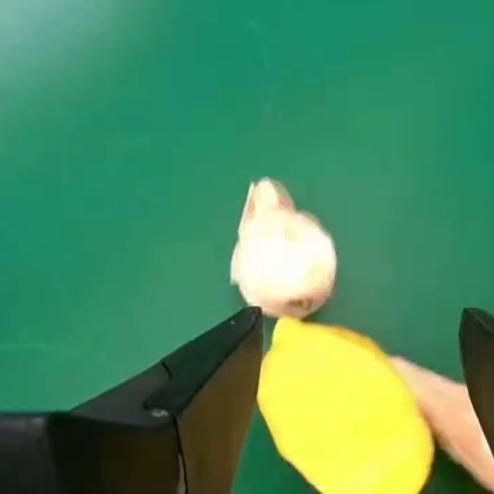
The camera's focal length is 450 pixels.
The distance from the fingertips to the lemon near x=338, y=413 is 0.045 m.
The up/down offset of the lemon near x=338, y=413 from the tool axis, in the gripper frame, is 0.041 m down.
